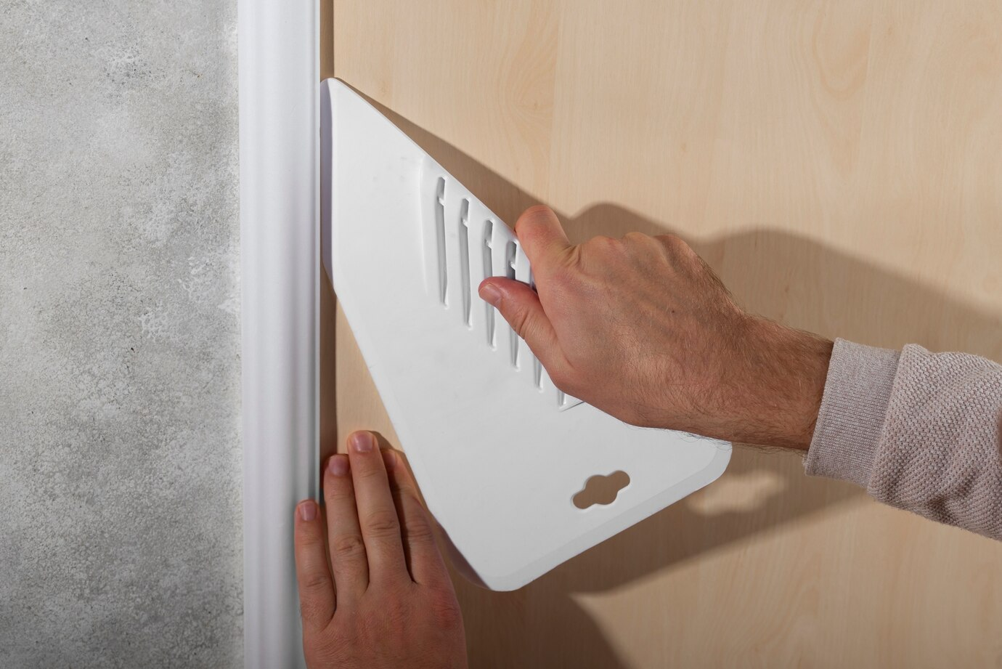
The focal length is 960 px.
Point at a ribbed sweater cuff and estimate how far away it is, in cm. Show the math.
Pixel: (852, 412)
Endpoints: (835, 477), (869, 346)
Span in the image = √((869 − 835)² + (477 − 346)²) = 135 px
Physical span ≈ 6.6 cm
Distance = focal length × physical span ÷ span in the image = 960 × 6.6 ÷ 135 = 46.9 cm
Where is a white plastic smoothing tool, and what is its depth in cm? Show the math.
Pixel: (473, 364)
Endpoints: (321, 91), (589, 545)
Span in the image = √((589 − 321)² + (545 − 91)²) = 527 px
Physical span ≈ 29.6 cm
Distance = focal length × physical span ÷ span in the image = 960 × 29.6 ÷ 527 = 53.9 cm
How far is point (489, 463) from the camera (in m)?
0.55
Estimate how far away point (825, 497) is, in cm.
64.6
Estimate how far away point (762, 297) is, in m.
0.61
